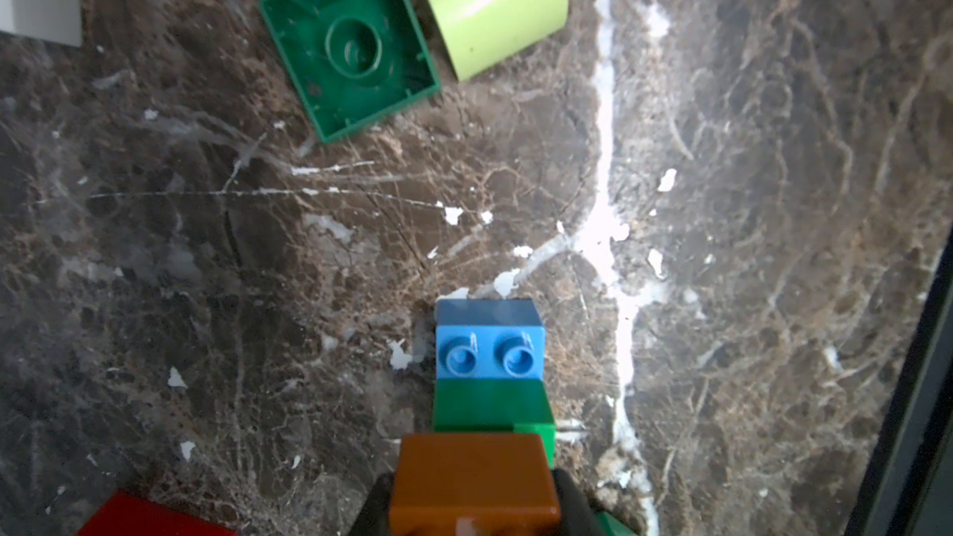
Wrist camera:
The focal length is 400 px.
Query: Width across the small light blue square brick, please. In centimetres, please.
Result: 3.2
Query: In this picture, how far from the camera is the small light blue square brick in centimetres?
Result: 11.7
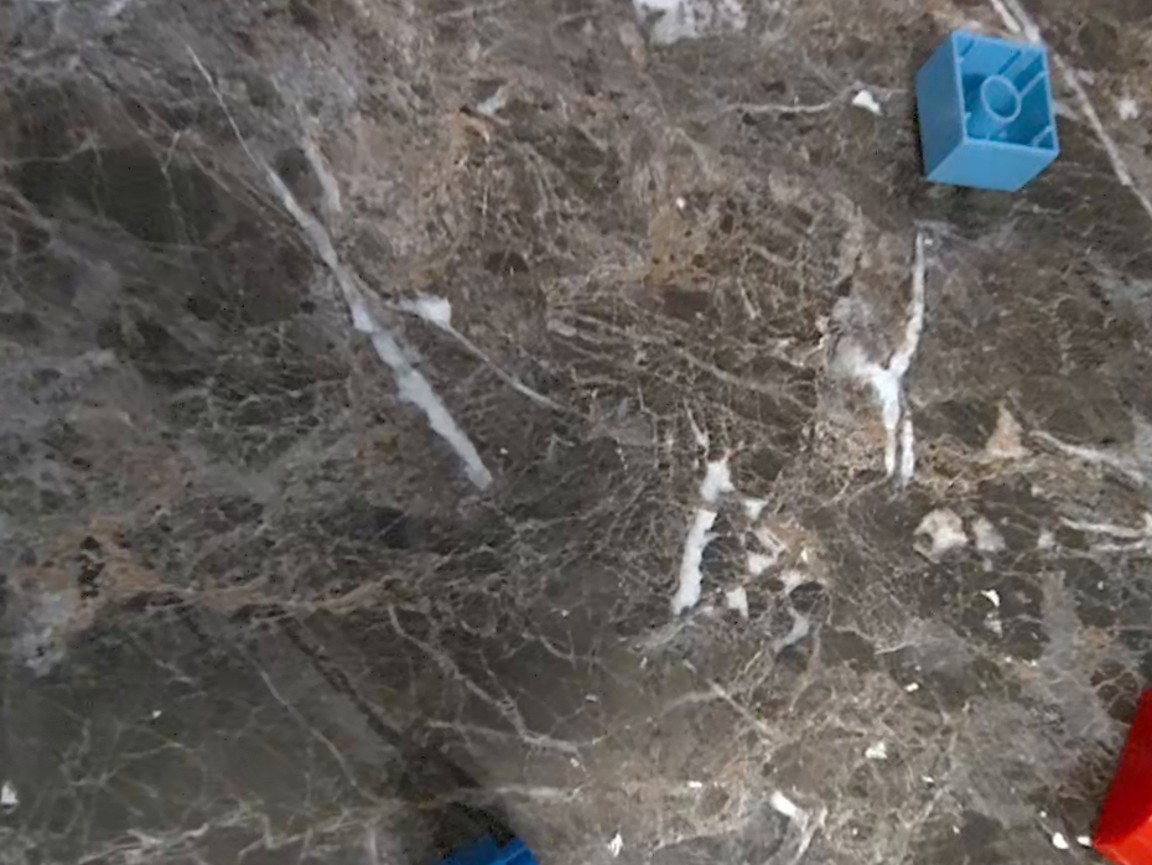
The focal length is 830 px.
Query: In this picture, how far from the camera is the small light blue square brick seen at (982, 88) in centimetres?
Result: 23.3
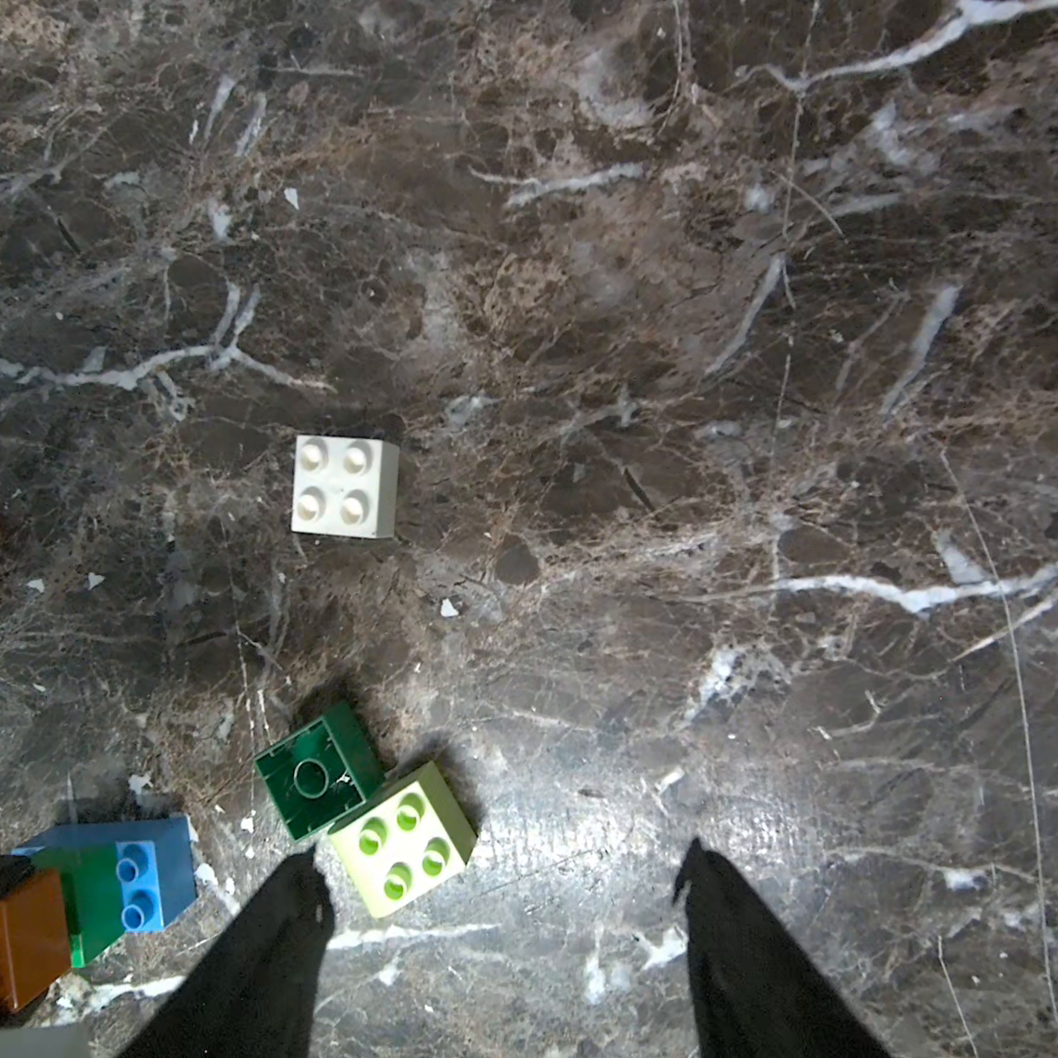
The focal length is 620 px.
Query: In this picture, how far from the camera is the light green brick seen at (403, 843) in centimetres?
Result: 21.2
